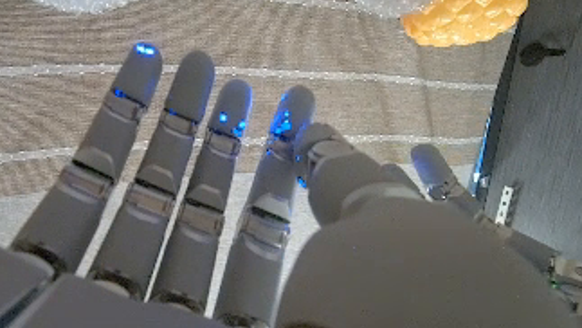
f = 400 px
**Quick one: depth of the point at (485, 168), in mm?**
I'd estimate 2191 mm.

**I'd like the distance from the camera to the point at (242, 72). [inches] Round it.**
27 in or so.

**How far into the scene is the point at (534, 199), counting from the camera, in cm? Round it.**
About 204 cm from the camera.

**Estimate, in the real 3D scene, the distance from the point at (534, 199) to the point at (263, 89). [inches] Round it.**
Around 69 in, point to point.

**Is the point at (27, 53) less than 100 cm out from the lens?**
Yes.

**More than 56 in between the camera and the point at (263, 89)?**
No.

